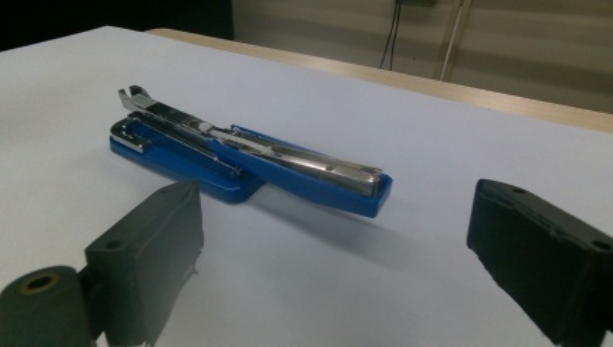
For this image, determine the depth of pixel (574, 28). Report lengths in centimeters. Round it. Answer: Somewhere near 109 centimeters.
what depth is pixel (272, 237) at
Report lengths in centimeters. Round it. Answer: The depth is 18 centimeters.
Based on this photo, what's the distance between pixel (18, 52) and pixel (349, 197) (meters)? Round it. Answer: About 0.51 meters.
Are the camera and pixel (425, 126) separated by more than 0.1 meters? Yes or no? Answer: yes
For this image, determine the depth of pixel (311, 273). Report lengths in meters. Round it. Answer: I'd estimate 0.16 meters.
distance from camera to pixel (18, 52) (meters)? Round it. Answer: The camera is 0.42 meters from pixel (18, 52).
